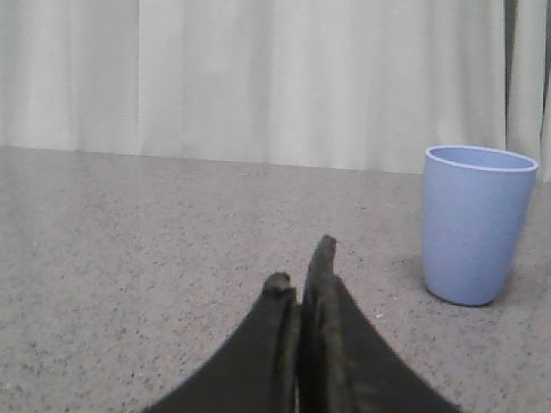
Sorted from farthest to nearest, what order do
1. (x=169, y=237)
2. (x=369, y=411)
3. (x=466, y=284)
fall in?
(x=169, y=237), (x=466, y=284), (x=369, y=411)

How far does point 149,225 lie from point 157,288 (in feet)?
0.451

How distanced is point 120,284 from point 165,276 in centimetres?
3.3

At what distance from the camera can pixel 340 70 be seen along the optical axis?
755 mm

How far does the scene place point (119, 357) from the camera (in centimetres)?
32.6

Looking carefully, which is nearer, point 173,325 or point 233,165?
point 173,325

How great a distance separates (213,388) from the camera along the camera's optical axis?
0.076 meters

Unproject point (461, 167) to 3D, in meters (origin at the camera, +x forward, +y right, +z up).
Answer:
(0.366, 0.125, 0.026)

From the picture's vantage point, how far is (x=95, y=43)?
2.465 ft

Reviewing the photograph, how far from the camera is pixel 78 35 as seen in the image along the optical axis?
2.459ft

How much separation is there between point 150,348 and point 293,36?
1.720 ft

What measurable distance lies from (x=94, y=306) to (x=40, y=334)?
4.2 cm

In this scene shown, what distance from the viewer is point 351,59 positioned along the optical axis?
29.51 inches

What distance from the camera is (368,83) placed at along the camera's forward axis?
757 mm

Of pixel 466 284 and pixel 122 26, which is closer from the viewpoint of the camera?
pixel 466 284

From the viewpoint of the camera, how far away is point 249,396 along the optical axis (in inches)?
2.85

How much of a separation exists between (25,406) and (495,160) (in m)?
0.348

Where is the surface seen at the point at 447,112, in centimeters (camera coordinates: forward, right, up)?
(76.5, 24.0, 13.1)

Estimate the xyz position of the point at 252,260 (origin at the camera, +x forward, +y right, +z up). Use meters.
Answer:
(0.466, -0.019, -0.045)

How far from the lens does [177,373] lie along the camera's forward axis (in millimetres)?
313

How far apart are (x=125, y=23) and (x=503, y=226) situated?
22.38 inches

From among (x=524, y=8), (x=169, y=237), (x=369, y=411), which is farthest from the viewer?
(x=524, y=8)

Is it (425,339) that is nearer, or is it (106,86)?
(425,339)
